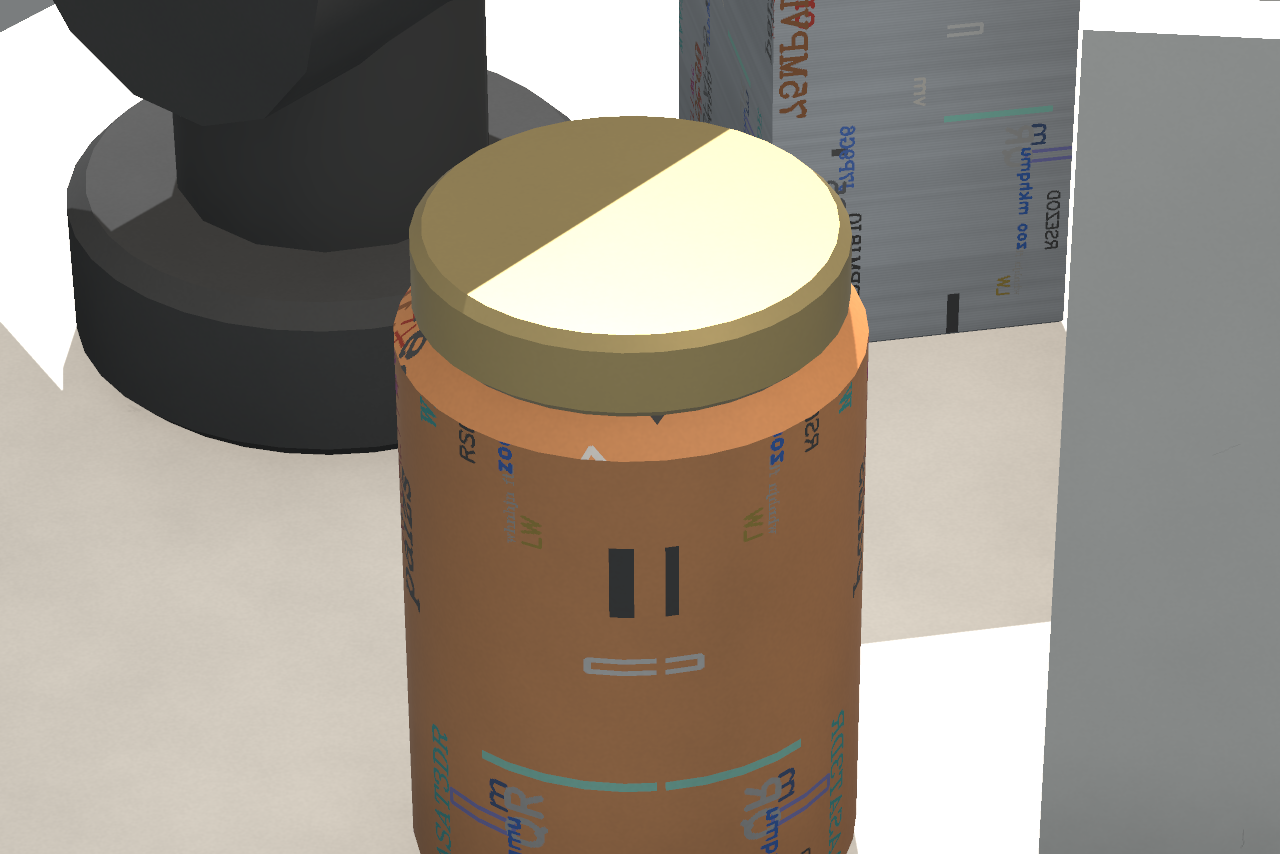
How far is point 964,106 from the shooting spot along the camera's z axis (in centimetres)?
92.9

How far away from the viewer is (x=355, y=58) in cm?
89.0

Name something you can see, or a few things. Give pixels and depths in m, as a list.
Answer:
- jar (632, 497): 0.740 m

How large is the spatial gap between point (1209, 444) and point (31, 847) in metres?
0.219

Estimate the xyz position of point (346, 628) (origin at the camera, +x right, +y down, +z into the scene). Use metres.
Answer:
(-0.054, 0.037, 0.878)

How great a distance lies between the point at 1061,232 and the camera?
950 millimetres

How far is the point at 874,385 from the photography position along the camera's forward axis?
0.944 meters

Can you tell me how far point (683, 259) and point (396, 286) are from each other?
0.171 m

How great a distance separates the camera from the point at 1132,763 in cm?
79.2

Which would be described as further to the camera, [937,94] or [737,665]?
[937,94]

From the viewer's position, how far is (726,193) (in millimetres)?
764

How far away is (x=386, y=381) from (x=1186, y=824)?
196mm

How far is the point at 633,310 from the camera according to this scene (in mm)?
735

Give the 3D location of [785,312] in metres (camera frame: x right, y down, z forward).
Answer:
(0.022, -0.018, 0.737)

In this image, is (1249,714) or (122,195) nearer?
(1249,714)

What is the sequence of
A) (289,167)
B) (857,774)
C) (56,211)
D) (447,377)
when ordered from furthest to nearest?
(56,211), (289,167), (857,774), (447,377)

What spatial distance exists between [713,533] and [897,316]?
214mm

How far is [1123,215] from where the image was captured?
0.733m
